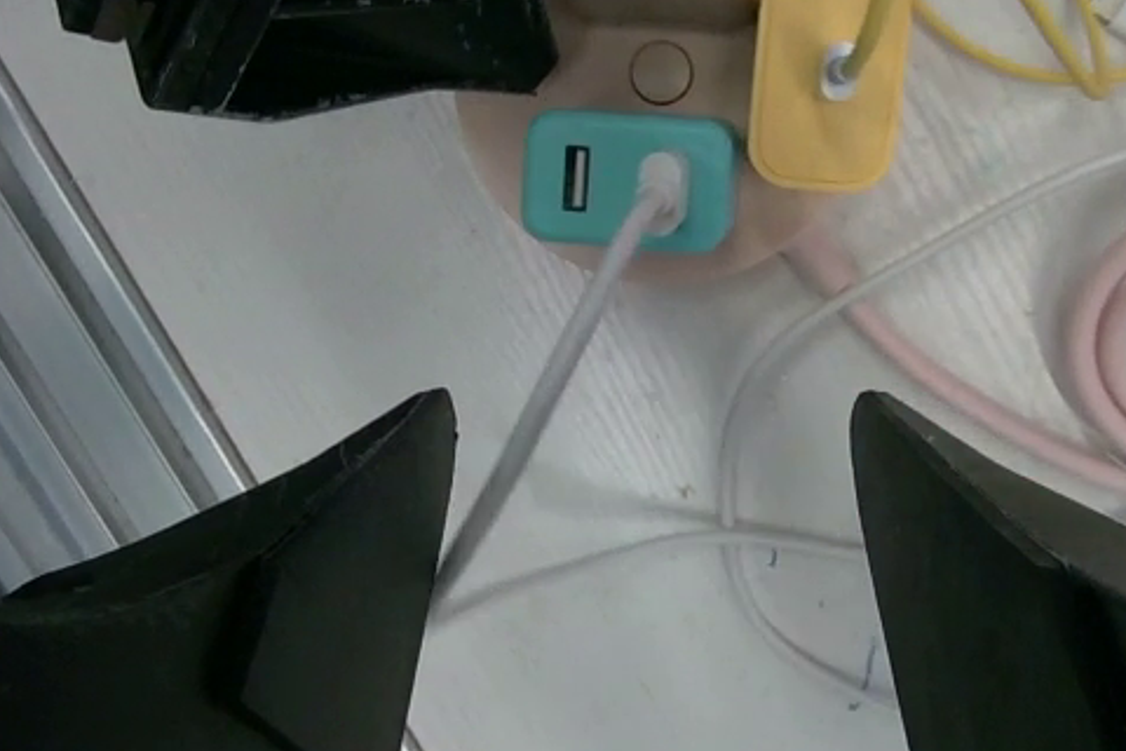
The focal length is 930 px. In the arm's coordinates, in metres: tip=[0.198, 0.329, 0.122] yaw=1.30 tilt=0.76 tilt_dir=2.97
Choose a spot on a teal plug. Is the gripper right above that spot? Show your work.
Teal plug: at (585, 153)
Going straight down, the gripper lands at: (689, 321)
Offset right in the image ≈ -0.016 m
Offset up in the image ≈ 0.043 m
Image right, in the arm's axes = (cos(yaw), sin(yaw)) = (cos(1.30), sin(1.30)) = (0.267, 0.964)
Image up, in the arm's axes = (-sin(yaw), cos(yaw)) = (-0.964, 0.267)
Move = offset right · image right + offset up · image up = -0.016 · (0.267, 0.964) + 0.043 · (-0.964, 0.267) = (-0.046, -0.004) m
Target = tip + move = (0.198, 0.329) + (-0.046, -0.004) = (0.152, 0.325) m
Length of the move = √((-0.046)² + (-0.004)²) = 0.046 m
Lined up (within 0.02 m)? 0.046 ≥ 0.02, so no
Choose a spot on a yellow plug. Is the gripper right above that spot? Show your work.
Yellow plug: at (815, 141)
Going straight down, the gripper lands at: (689, 321)
Offset right in the image ≈ 0.028 m
Offset up in the image ≈ 0.045 m
Image right, in the arm's axes = (cos(yaw), sin(yaw)) = (cos(1.30), sin(1.30)) = (0.267, 0.964)
Image up, in the arm's axes = (-sin(yaw), cos(yaw)) = (-0.964, 0.267)
Move = offset right · image right + offset up · image up = 0.028 · (0.267, 0.964) + 0.045 · (-0.964, 0.267) = (-0.036, 0.039) m
Target = tip + move = (0.198, 0.329) + (-0.036, 0.039) = (0.162, 0.368) m
Length of the move = √((-0.036)² + 0.039²) = 0.053 m
Lined up (within 0.02 m)? 0.053 ≥ 0.02, so no
